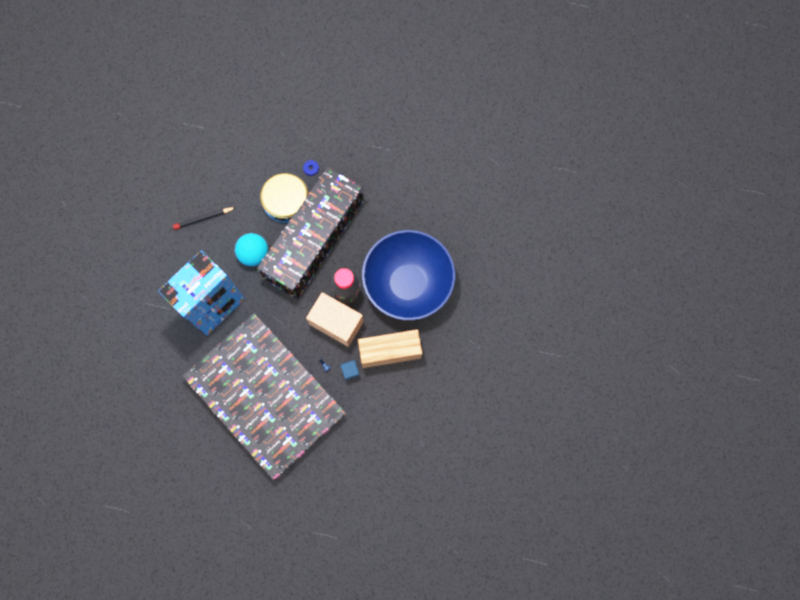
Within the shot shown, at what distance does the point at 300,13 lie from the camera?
150.5 cm

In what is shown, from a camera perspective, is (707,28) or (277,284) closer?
(277,284)

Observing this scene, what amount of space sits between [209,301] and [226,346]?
4.47 inches

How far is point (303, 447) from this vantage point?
4.232 ft

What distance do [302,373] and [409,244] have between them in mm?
292

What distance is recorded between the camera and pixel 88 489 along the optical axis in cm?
129.6

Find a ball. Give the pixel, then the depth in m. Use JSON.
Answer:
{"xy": [251, 249], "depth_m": 1.337}

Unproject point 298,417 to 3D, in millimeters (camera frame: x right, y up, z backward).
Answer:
(-170, -196, -1301)

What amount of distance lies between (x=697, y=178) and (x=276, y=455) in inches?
35.66

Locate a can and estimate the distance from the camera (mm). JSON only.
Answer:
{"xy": [283, 196], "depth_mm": 1382}

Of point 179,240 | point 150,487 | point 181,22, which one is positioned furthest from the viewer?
point 181,22

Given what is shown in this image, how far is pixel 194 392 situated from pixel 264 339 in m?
0.151

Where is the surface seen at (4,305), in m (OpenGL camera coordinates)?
(-0.694, -0.010, -1.366)

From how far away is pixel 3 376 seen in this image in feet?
4.388

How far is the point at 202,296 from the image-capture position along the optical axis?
3.971ft

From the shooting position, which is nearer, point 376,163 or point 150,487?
point 150,487

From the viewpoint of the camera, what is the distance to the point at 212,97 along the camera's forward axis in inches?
57.57

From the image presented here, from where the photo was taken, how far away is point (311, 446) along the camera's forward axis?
131.5 cm

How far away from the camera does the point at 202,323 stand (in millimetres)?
1294
